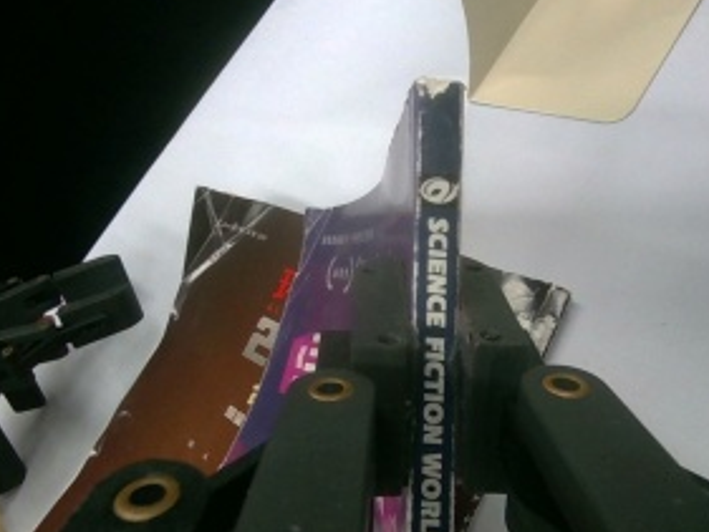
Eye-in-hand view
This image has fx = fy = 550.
Prompt: Farther one, the spot at pixel (x=54, y=452) or the spot at pixel (x=707, y=215)? Reply in plain English.
Response: The spot at pixel (x=54, y=452), by depth.

Prompt: In this picture, how far from the camera is the spot at pixel (x=170, y=92)? No need to be exact. Reply in plain English.
Response: The camera is 121 cm from the spot at pixel (x=170, y=92).

Prompt: How far from the camera would you say the spot at pixel (x=220, y=321) is? No need to be exact. Reply in plain English.
Response: I'd estimate 30 cm.

Prompt: Which is nearer in depth, the spot at pixel (x=664, y=255) or the spot at pixel (x=54, y=414)? Reply in plain English.
Response: The spot at pixel (x=664, y=255) is the nearer one.

Prompt: the depth at the spot at pixel (x=702, y=278)? No need to be exact. Reply in plain English.
Response: Looks like 19 cm.

